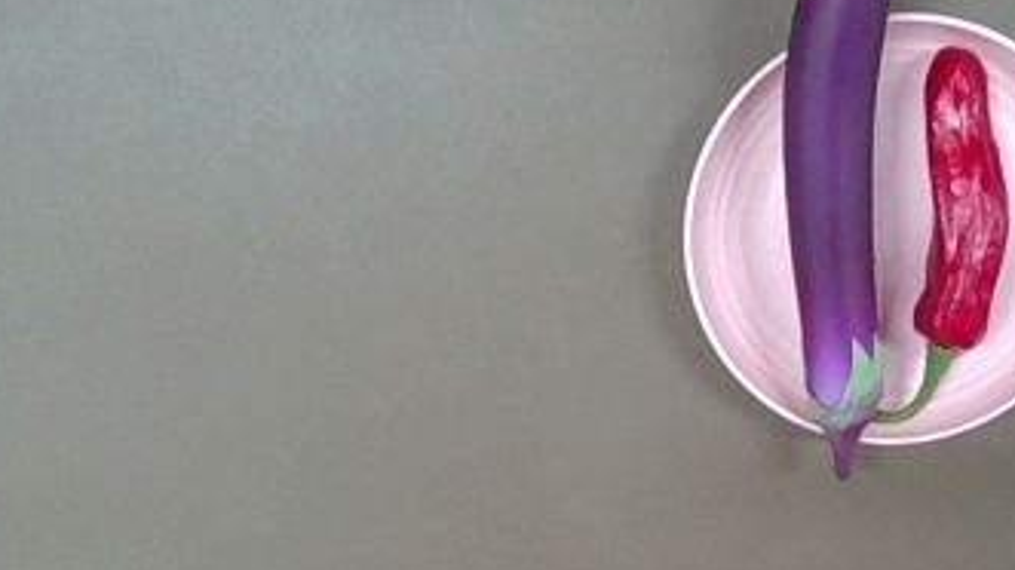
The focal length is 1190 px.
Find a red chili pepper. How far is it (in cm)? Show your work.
Location: (967, 179)
Edges: (936, 388), (979, 63)
Apparent span = √((979 − 936)² + (388 − 63)²) = 328 px
True span ≈ 15.2 cm
Depth = focal length × true span ÷ apparent span = 1190 × 15.2 ÷ 328 = 55.1 cm
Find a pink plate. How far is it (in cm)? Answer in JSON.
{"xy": [737, 258], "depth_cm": 57.6}
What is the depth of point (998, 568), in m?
0.624
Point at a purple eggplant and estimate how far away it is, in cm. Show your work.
Location: (838, 35)
Edges: (786, 186), (872, 188)
Apparent span = √((872 − 786)² + (188 − 186)²) = 86 px
True span ≈ 3.7 cm
Depth = focal length × true span ÷ apparent span = 1190 × 3.7 ÷ 86 = 51.2 cm
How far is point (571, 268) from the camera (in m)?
0.589
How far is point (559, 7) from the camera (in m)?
0.556
